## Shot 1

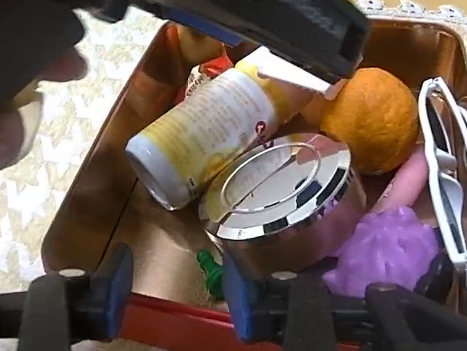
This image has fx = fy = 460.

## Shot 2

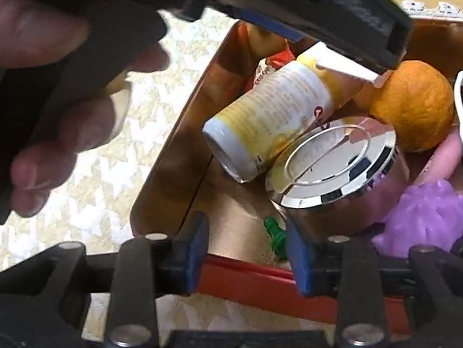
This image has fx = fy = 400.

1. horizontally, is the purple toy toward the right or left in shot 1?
Right.
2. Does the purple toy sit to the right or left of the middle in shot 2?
Right.
